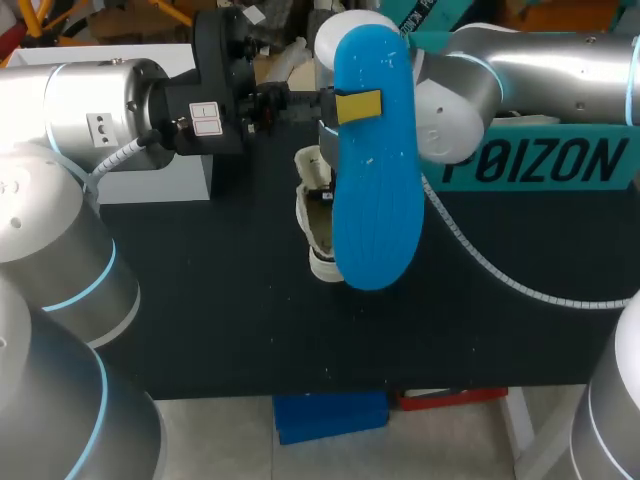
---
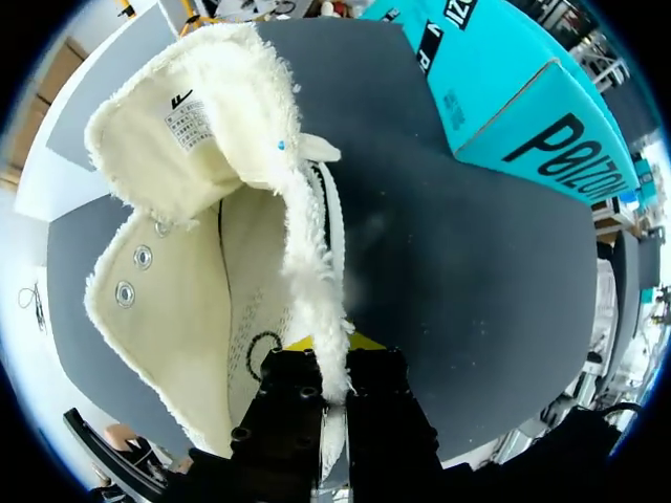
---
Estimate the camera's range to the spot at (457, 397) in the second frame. About 0.167 m
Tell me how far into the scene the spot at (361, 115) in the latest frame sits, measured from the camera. About 0.192 m
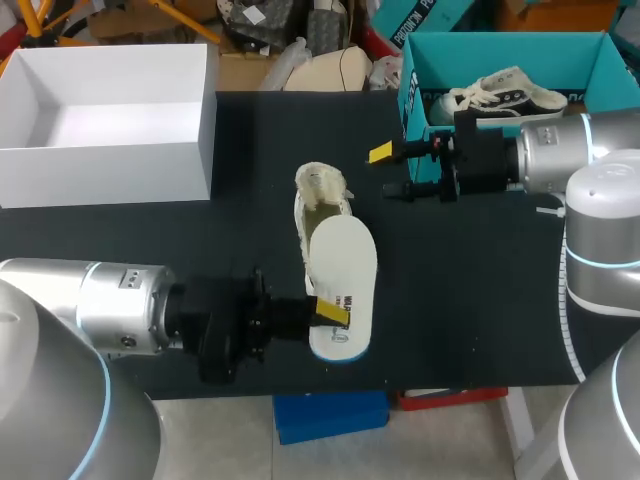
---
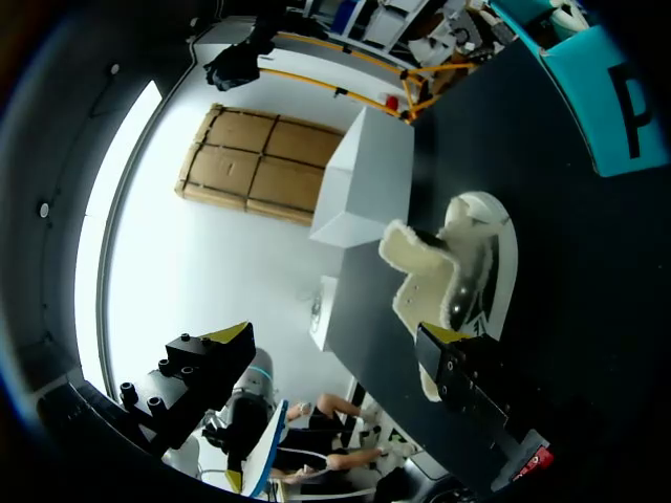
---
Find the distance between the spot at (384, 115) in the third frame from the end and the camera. About 0.194 m
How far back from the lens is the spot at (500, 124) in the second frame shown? About 0.117 m
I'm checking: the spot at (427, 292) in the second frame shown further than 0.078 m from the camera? Yes
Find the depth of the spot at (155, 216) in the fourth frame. About 1.259 m
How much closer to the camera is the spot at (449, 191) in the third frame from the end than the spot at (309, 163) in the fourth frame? 1.304 m
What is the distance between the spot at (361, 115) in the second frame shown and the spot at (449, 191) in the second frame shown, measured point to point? About 0.113 m
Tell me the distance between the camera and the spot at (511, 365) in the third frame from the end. About 0.173 m
